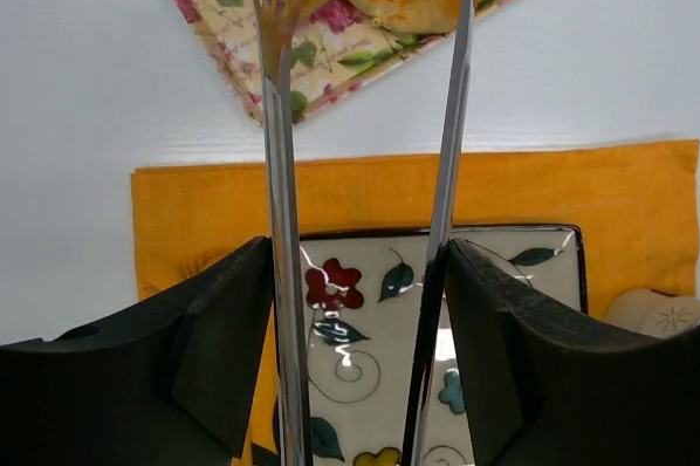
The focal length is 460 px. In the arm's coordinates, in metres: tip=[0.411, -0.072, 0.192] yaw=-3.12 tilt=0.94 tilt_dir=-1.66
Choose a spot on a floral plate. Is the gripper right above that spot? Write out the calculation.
Floral plate: at (364, 374)
Where the gripper would land: (332, 225)
Gap right in the image ≈ 0.022 m
Gap up in the image ≈ -0.103 m
Image right, in the arm's axes = (cos(yaw), sin(yaw)) = (cos(-3.12), sin(-3.12)) = (-1.000, -0.022)
Image up, in the arm's axes = (-sin(yaw), cos(yaw)) = (0.022, -1.000)
Move = gap right × image right + gap up × image up = 0.022 × (-1.000, -0.022) + (-0.103) × (0.022, -1.000) = (-0.024, 0.103) m
New position = tip + move = (0.411, -0.072) + (-0.024, 0.103) = (0.387, 0.031) m
Length of the move = √((-0.024)² + 0.103²) = 0.106 m
Lined up (within 0.02 m)? 0.106 ≥ 0.02, so no
